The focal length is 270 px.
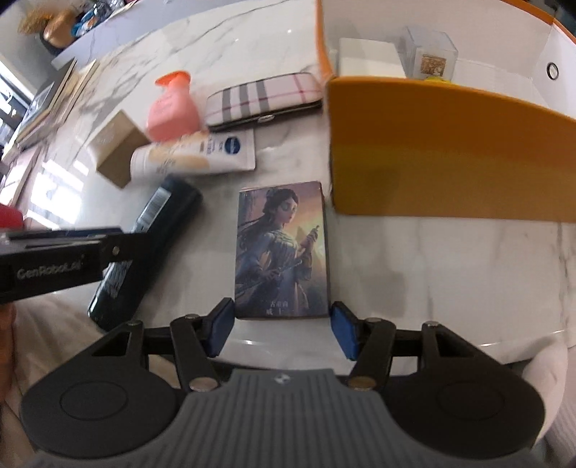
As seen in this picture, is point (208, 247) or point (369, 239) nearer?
point (369, 239)

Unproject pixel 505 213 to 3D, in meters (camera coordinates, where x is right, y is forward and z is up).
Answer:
(0.158, 0.144, 0.021)

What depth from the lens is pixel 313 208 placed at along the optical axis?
0.149 metres

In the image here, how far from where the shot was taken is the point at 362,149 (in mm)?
106

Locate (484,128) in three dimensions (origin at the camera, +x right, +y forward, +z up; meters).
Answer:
(0.081, 0.079, 0.046)

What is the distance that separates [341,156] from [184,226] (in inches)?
5.55

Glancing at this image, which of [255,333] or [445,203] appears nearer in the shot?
[445,203]

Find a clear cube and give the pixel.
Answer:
(428,54)

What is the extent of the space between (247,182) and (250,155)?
0.076ft

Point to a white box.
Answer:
[367, 58]

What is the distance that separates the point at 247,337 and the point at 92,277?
0.106 m

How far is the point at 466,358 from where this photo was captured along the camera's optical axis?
57mm

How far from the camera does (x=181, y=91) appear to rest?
21.1 cm

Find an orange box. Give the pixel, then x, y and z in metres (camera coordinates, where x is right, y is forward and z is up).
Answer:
(450, 158), at (0.076, 0.103, 0.039)

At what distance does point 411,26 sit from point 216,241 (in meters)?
0.280

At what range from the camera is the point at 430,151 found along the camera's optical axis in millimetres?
101

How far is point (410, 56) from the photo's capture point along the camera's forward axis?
19.0cm

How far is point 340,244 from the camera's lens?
17.6 centimetres

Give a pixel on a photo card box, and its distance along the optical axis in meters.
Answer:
(283, 248), 0.144 meters

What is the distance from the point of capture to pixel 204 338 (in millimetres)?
92

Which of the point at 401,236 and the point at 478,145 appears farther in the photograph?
the point at 401,236
